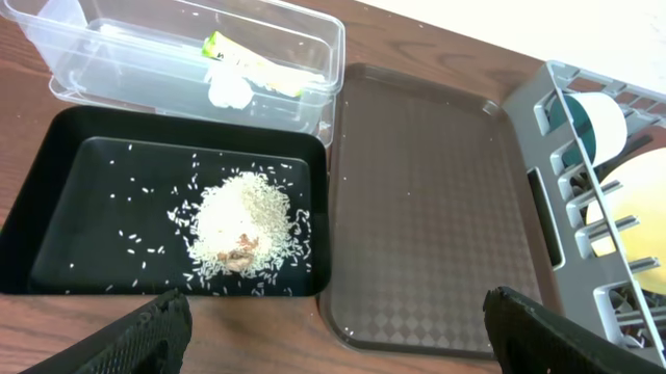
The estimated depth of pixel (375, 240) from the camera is 0.392 m.
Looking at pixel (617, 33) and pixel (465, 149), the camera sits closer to pixel (465, 149).
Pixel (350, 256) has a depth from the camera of 0.374 m.
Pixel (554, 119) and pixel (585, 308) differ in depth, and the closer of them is pixel (585, 308).
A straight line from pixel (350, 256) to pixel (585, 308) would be 0.276 m long.
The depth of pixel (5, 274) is 0.268 m.
